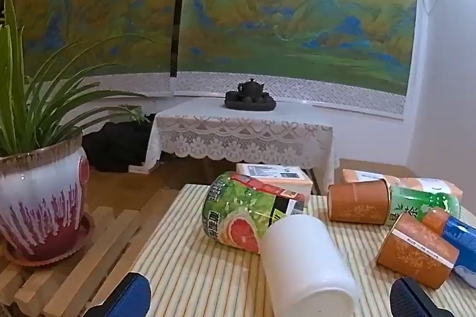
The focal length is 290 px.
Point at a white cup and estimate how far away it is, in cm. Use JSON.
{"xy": [312, 286], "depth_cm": 20.5}
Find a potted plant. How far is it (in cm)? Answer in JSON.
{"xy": [25, 147], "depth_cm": 25.0}
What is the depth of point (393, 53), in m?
1.600
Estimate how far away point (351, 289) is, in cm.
21.2
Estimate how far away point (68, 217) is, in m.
0.289
